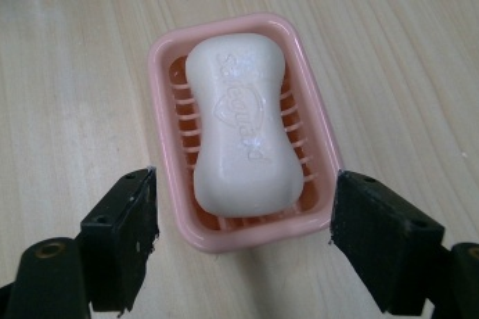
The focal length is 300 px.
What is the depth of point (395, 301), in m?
0.070
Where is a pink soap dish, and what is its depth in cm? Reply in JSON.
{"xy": [216, 233], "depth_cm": 14.2}
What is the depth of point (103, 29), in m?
0.210
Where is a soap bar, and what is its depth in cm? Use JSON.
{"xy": [247, 171], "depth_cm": 13.1}
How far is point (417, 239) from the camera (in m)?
0.065
